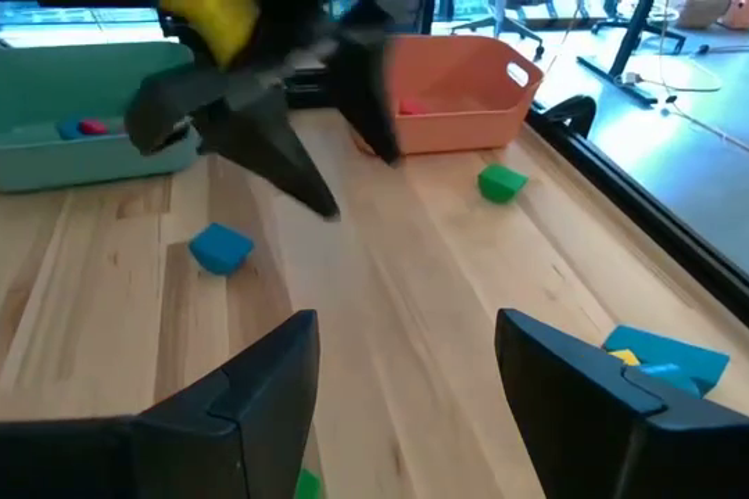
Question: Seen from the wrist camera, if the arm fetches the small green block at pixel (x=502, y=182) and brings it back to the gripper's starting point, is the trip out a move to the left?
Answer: no

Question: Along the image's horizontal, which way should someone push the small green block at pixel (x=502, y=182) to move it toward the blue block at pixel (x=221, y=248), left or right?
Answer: left

